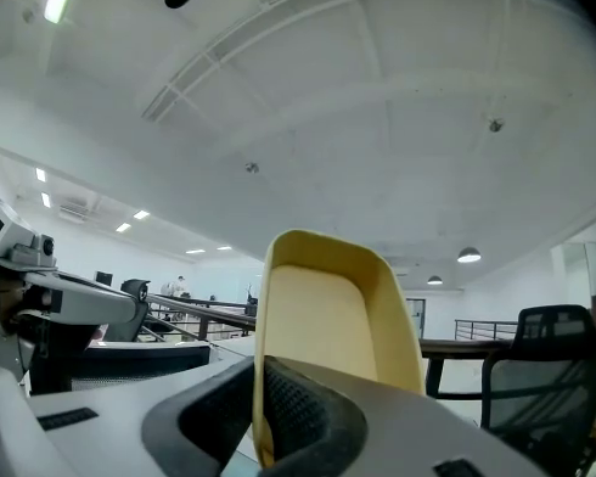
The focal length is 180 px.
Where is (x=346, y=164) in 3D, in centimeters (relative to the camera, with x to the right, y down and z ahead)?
(84.8, -128.0, 317.5)

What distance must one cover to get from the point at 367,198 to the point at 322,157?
144.1cm

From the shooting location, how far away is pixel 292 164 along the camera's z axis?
316.1 centimetres

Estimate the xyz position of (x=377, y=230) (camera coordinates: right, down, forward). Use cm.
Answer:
(211.4, -23.9, 484.7)

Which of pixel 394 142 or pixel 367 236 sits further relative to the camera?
pixel 367 236

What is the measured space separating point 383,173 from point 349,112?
4.443ft

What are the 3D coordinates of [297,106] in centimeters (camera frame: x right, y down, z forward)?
(4.6, -175.8, 225.4)

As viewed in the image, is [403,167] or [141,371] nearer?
[141,371]

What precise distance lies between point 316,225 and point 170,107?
383.8 cm

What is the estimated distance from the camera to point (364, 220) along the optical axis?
4568 mm

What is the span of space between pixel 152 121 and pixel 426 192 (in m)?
4.79

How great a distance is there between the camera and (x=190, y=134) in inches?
91.13

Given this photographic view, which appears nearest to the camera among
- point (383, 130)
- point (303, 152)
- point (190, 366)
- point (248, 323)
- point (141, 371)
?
point (141, 371)

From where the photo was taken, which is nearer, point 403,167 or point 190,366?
point 190,366

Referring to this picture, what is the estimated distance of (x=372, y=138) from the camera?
266.4 centimetres

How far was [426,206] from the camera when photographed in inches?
148.42

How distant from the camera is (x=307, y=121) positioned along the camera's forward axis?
2451 millimetres

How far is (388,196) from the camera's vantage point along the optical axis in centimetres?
374.3

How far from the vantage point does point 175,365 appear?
0.855 ft

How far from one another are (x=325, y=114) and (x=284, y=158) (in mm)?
969

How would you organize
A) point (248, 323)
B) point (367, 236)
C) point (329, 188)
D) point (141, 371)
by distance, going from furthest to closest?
point (367, 236), point (329, 188), point (248, 323), point (141, 371)

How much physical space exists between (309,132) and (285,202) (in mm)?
1686

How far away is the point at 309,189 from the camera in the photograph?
12.155 feet
